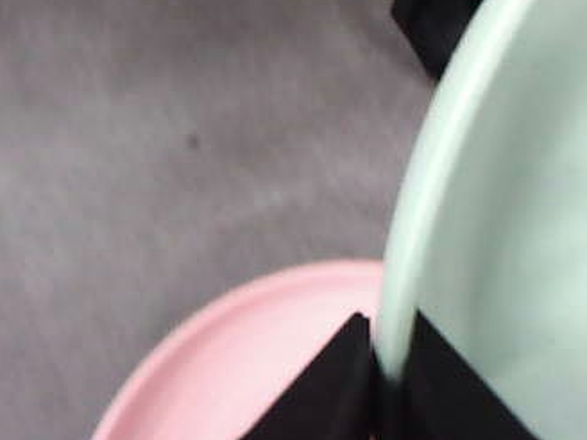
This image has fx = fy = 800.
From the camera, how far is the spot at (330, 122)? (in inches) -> Roughly 14.7 in.
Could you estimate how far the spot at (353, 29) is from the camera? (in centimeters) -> Roughly 38.4 cm.
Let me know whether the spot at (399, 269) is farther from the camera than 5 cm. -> Yes.
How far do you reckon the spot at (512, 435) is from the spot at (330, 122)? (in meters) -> Roughly 0.296 m.
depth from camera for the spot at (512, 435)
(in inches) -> Roughly 3.3 in.
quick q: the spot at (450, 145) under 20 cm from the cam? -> Yes.
